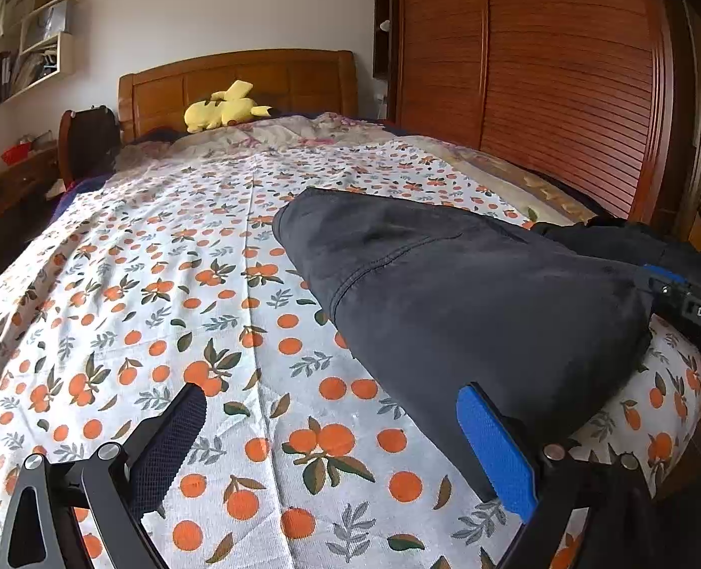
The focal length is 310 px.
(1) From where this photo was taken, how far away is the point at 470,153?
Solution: 845 millimeters or so.
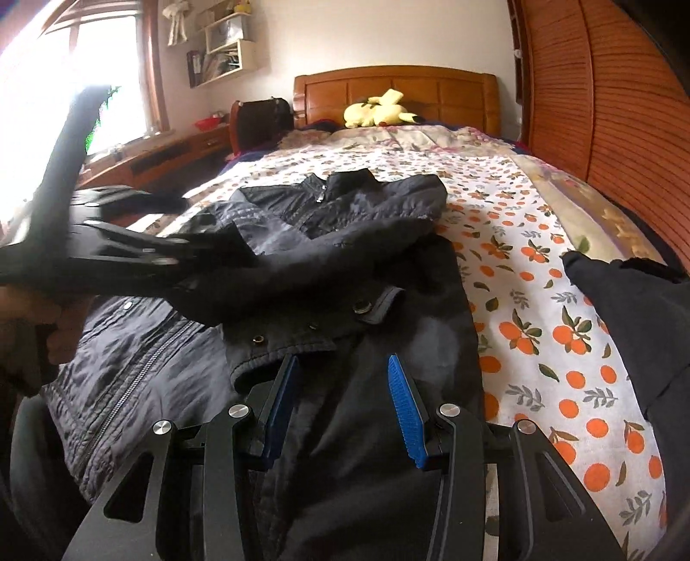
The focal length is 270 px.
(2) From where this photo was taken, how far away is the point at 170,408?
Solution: 145 millimeters or so.
